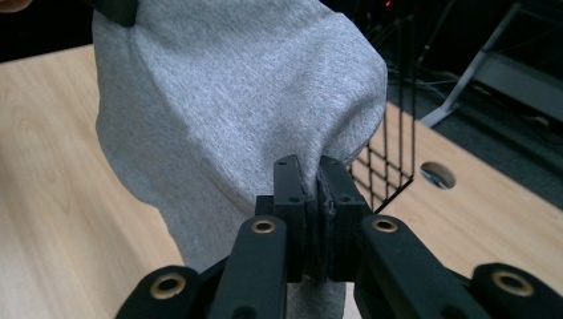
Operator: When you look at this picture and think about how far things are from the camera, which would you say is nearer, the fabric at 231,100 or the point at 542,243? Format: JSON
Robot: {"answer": "fabric at 231,100"}
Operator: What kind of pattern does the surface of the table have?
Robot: The table has a light wood-grain pattern.
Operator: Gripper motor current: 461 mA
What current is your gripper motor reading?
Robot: 461 mA
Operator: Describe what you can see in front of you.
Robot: A grey piece of cloth is held up over a light wooden table, pinched between my black gripper fingers. Behind it are a black wire basket and a round hole in the tabletop. Past the table there is a dark floor with a grey metal frame.
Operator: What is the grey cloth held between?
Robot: Your black gripper fingers
